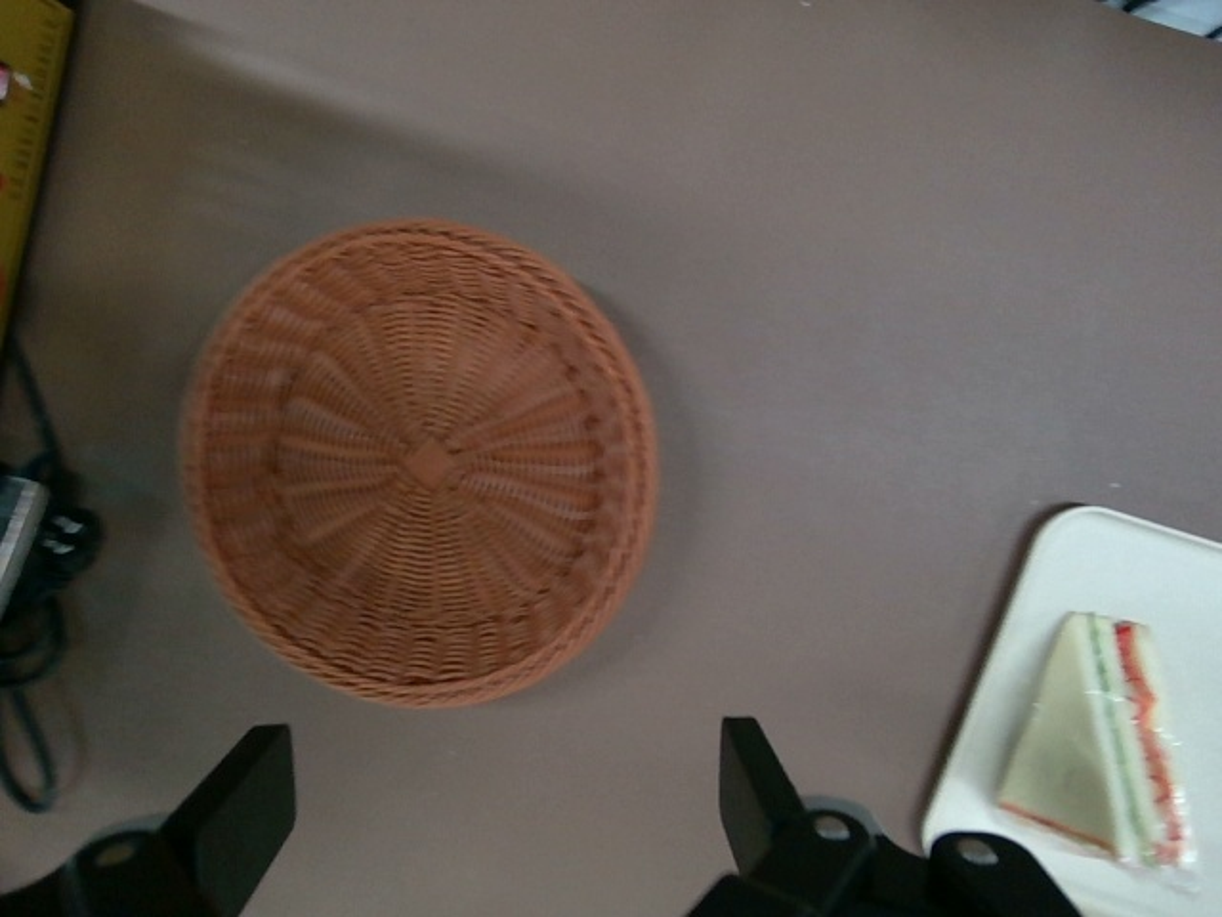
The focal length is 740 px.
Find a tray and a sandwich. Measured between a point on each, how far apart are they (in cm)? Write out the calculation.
Tray: at (1108, 574), depth ~ 47.3 cm
Sandwich: at (1091, 744), depth ~ 45.9 cm
Gap in the image plane ~ 10.6 cm
Depth gap = 47.3 - 45.9 = 1.4 cm
Total distance = sqrt(gap in the image plane**2 + depth gap**2) = sqrt(10.6**2 + 1.4**2) = 10.7 cm
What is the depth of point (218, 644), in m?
0.522
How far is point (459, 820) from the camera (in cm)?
52.4
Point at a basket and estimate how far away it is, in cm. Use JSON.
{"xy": [422, 459], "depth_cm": 48.3}
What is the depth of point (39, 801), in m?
0.542
